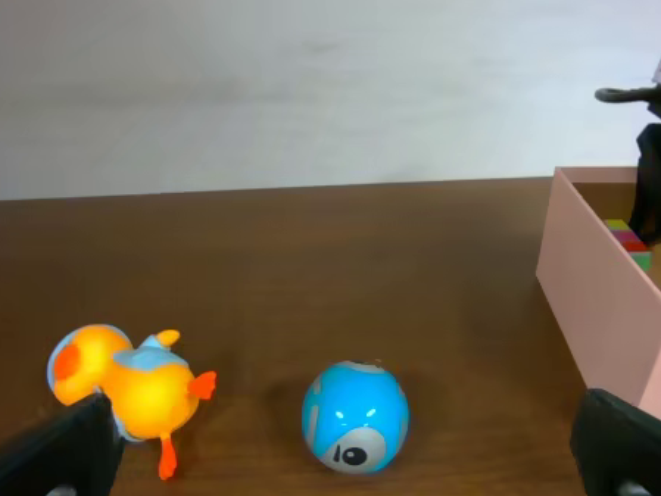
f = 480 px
Question: If a scanner moves across this frame right to left, which of the ball or the orange toy gets scanned earlier?
Answer: The ball

Question: If a divider is placed between the ball and the orange toy, on which side of it in the image does the orange toy end up, left or right?
Answer: Left

